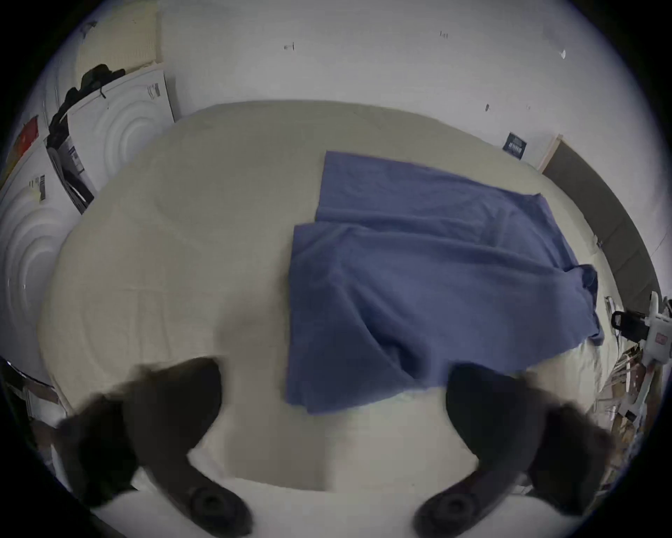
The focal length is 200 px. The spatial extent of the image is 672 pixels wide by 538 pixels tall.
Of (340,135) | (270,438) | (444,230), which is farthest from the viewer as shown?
(340,135)

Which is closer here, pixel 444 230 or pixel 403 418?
pixel 403 418

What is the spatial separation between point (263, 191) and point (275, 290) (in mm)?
145

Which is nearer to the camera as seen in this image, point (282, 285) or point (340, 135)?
point (282, 285)

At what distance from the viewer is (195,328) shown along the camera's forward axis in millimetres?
137

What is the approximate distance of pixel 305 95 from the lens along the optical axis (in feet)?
2.185

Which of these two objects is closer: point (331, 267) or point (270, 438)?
point (270, 438)

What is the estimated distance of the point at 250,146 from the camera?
0.312 m

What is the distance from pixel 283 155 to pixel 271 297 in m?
0.257

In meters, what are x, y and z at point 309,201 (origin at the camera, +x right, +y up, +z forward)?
(-0.033, 0.082, 0.228)

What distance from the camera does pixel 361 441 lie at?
0.108 meters

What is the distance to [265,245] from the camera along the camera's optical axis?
18.9 centimetres

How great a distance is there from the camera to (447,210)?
9.86 inches

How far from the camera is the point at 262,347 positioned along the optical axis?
13.9cm

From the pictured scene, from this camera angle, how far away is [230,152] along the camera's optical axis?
29.6cm

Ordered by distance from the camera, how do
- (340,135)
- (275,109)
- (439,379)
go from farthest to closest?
(275,109) → (340,135) → (439,379)

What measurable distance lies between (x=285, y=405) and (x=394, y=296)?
12.2cm

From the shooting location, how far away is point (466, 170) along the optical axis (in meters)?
0.358

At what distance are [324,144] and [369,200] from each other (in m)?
0.184

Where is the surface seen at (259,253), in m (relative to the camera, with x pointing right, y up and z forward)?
(-0.074, 0.016, 0.183)

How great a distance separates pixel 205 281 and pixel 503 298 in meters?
0.320

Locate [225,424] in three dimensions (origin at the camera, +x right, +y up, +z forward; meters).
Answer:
(-0.082, -0.115, 0.102)

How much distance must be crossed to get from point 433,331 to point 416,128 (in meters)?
0.639
